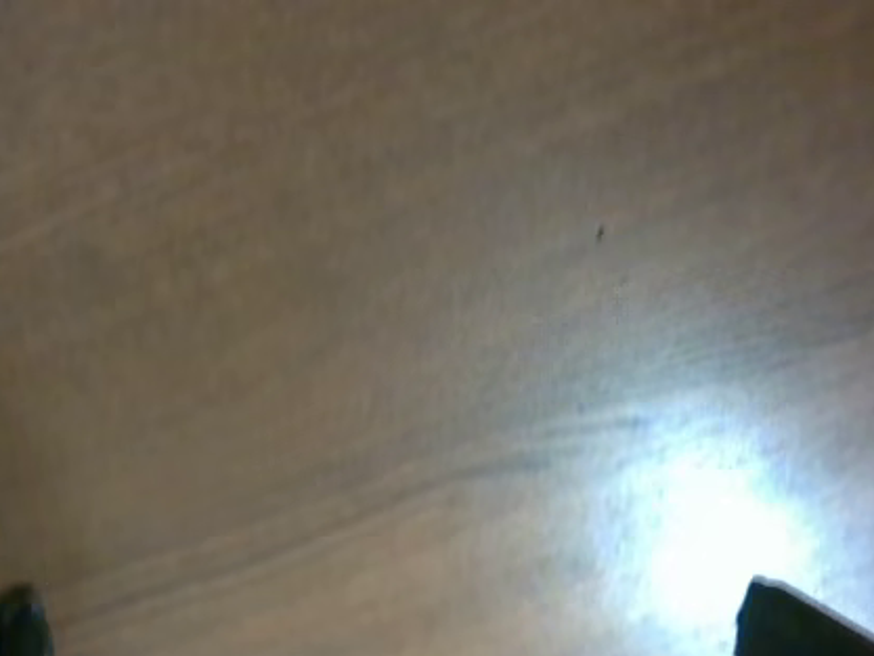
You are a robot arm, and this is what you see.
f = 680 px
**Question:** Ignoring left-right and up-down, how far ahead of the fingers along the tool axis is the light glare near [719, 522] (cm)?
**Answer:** 19.9

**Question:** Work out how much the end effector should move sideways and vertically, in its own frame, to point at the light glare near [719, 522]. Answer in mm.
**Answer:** right 165; down 131

